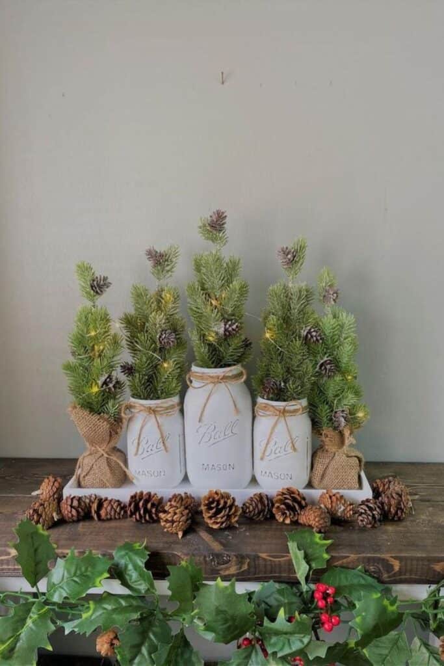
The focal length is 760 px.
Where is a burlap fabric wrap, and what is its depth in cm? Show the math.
Position in the image: (99, 451)
Edges: (90, 412), (108, 488)
Size in the image = √((108 − 90)² + (488 − 412)²) = 78 px
True size ≈ 11.2 cm
Distance from the camera = focal length × true size / size in the image = 760 × 11.2 / 78 = 109.1 cm
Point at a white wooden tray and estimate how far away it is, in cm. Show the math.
Position in the image: (199, 493)
Edges: (63, 490), (369, 493)
Size in the image = √((369 − 63)² + (493 − 490)²) = 306 px
True size ≈ 43.3 cm
Distance from the camera = focal length × true size / size in the image = 760 × 43.3 / 306 = 107.5 cm
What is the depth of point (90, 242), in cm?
119.0
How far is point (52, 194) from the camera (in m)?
1.182
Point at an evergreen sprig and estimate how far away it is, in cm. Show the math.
Position in the image: (342, 365)
Edges: (328, 269), (340, 428)
Size in the image = √((340 − 328)² + (428 − 269)²) = 159 px
True size ≈ 22.6 cm
Distance from the camera = focal length × true size / size in the image = 760 × 22.6 / 159 = 108.0 cm
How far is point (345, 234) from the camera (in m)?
1.167
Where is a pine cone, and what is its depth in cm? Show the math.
Position in the image: (177, 514)
Edges: (170, 533), (185, 493)
Size in the image = √((185 − 170)² + (533 − 493)²) = 43 px
True size ≈ 5.7 cm
Distance from the camera = focal length × true size / size in the image = 760 × 5.7 / 43 = 100.7 cm
